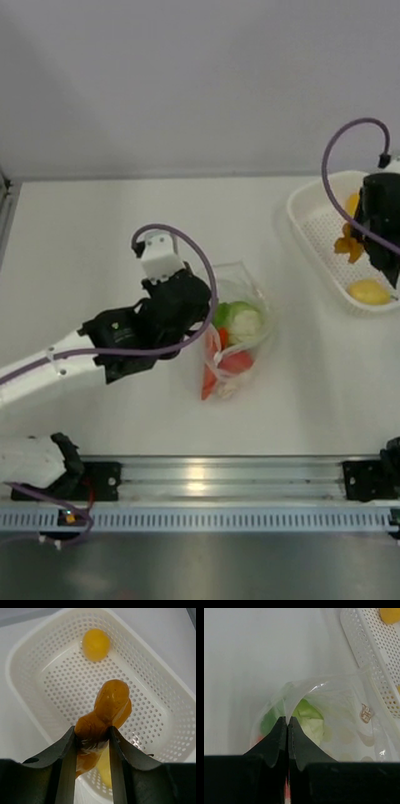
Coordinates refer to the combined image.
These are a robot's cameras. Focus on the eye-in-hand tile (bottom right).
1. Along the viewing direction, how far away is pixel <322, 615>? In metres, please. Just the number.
0.464
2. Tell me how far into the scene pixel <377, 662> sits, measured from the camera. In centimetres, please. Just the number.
40.5
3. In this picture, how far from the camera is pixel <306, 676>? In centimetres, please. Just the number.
41.4
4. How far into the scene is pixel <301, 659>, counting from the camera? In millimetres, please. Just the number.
416
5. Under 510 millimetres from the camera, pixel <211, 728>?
Yes
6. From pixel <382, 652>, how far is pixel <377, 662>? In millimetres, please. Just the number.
134
